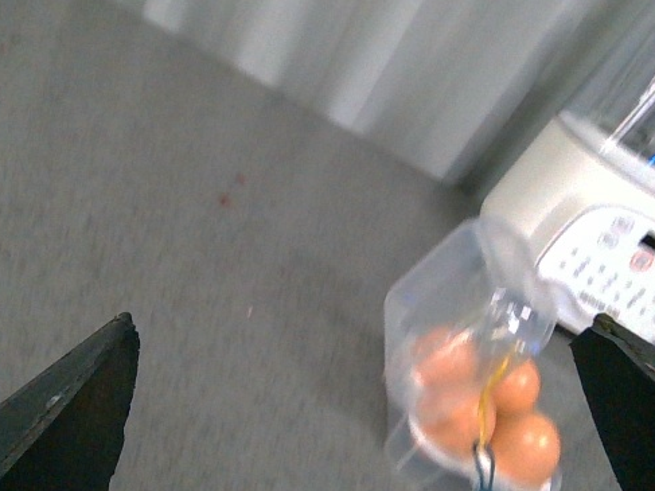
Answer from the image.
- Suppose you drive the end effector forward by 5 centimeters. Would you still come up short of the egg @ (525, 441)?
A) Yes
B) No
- A
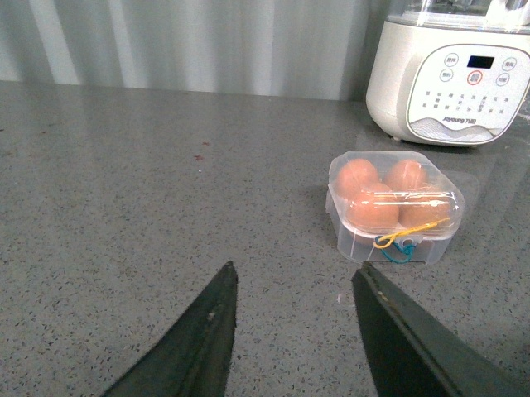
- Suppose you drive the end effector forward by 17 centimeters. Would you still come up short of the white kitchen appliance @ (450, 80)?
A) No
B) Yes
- B
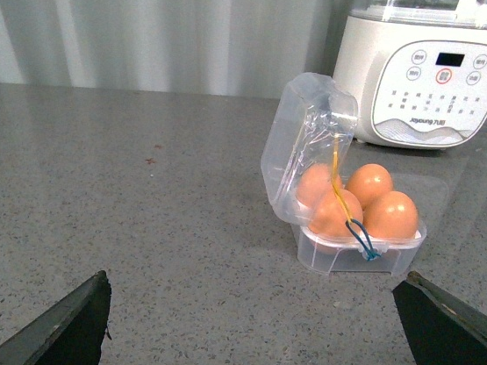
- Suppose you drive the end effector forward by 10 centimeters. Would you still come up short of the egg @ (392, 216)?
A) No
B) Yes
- B
